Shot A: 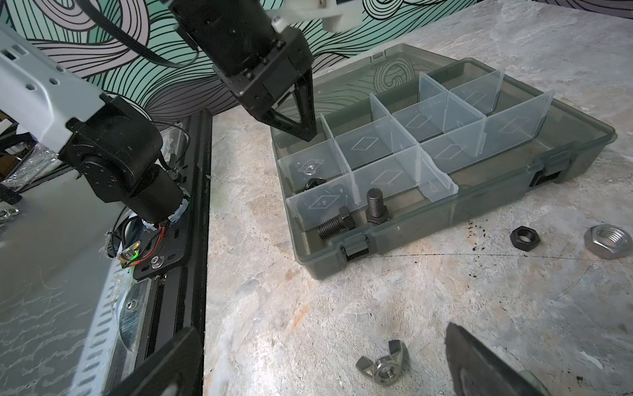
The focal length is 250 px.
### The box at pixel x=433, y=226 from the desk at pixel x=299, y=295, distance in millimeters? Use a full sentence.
Measured point to point, the box at pixel x=433, y=226 and the desk at pixel x=299, y=295 are 144 mm apart.

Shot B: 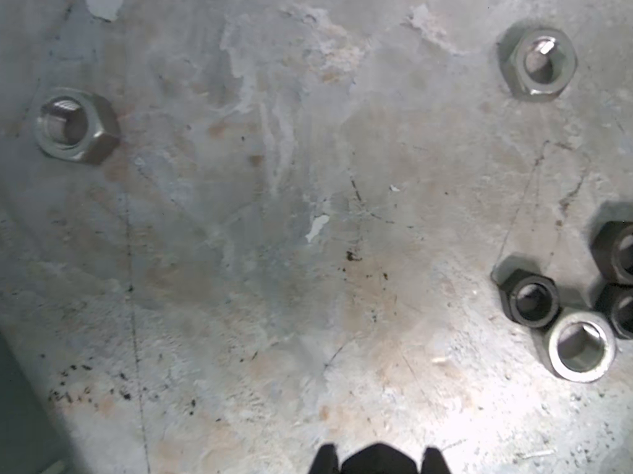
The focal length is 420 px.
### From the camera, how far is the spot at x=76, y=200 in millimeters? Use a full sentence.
From the viewpoint of this photo, the spot at x=76, y=200 is 171 mm away.

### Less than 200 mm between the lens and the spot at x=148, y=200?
yes

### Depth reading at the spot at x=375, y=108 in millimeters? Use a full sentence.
The range from the camera to the spot at x=375, y=108 is 152 mm.

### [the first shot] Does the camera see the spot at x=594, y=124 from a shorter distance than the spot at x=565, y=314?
no

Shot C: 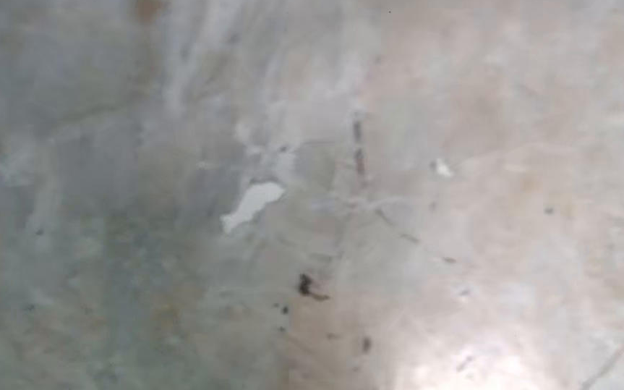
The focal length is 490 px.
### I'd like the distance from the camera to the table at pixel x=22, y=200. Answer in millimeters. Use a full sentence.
By my estimate, the table at pixel x=22, y=200 is 78 mm from the camera.

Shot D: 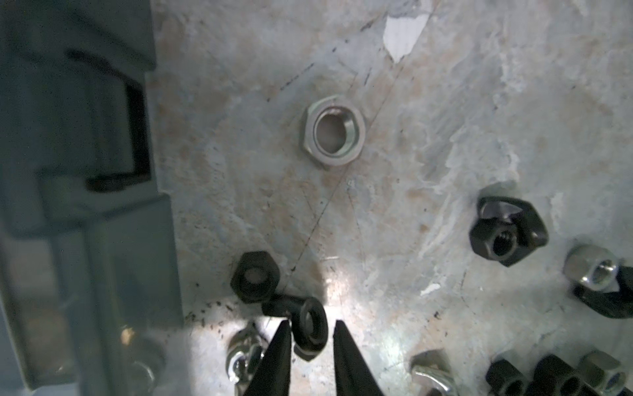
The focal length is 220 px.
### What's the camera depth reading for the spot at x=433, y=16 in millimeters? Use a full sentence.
The distance between the lens and the spot at x=433, y=16 is 90 mm.

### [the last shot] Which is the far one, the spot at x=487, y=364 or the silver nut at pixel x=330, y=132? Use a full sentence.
Seen from the camera, of the spot at x=487, y=364 and the silver nut at pixel x=330, y=132 the further one is the spot at x=487, y=364.

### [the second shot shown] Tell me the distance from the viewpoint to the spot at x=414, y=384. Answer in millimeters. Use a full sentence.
The photo places the spot at x=414, y=384 at a depth of 156 mm.

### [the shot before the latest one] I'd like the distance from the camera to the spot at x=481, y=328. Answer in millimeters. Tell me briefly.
The spot at x=481, y=328 sits 88 mm from the camera.

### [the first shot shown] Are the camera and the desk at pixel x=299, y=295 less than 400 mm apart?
yes

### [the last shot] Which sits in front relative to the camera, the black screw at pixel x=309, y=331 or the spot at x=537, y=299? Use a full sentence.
Measured from the camera, the closer of the black screw at pixel x=309, y=331 and the spot at x=537, y=299 is the black screw at pixel x=309, y=331.

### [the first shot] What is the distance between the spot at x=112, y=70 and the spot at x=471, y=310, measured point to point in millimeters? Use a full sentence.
The actual distance between the spot at x=112, y=70 and the spot at x=471, y=310 is close to 695 mm.

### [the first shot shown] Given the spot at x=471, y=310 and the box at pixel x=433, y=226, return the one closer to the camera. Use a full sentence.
Of the spot at x=471, y=310 and the box at pixel x=433, y=226, the shallower in depth is the spot at x=471, y=310.

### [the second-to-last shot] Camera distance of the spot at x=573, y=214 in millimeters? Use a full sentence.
The camera sees the spot at x=573, y=214 at a depth of 87 mm.

